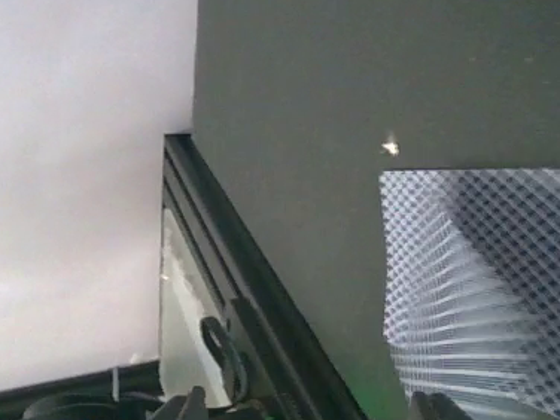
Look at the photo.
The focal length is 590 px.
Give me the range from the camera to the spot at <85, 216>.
Approximately 54.1 centimetres
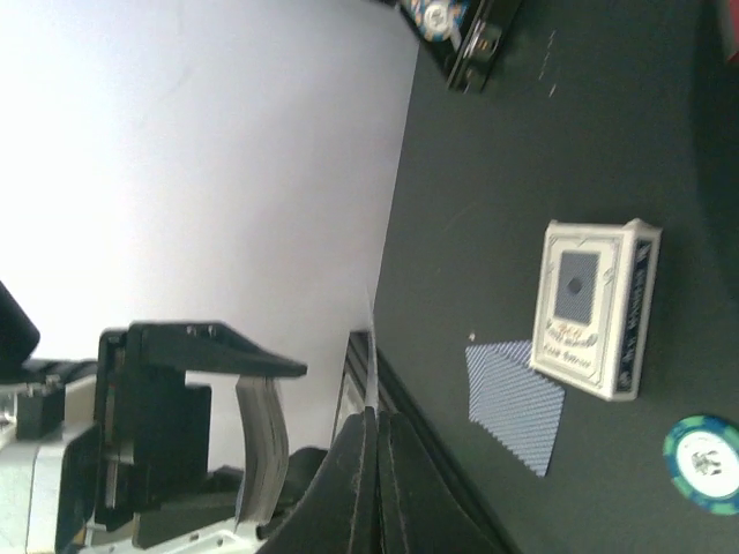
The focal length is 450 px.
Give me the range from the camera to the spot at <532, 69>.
Approximately 33.5 centimetres
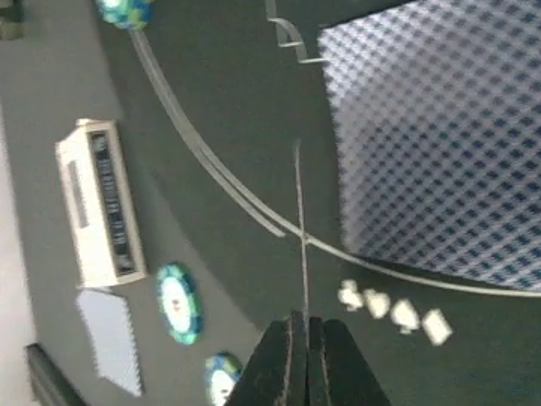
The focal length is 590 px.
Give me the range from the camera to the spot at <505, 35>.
Approximately 11.3 centimetres
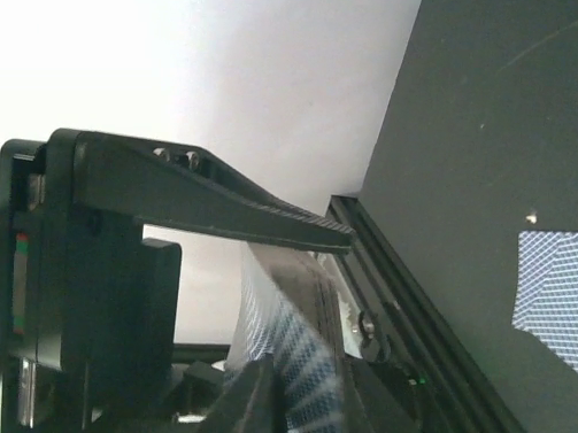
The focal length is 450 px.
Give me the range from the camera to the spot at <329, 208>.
Approximately 62.5 centimetres
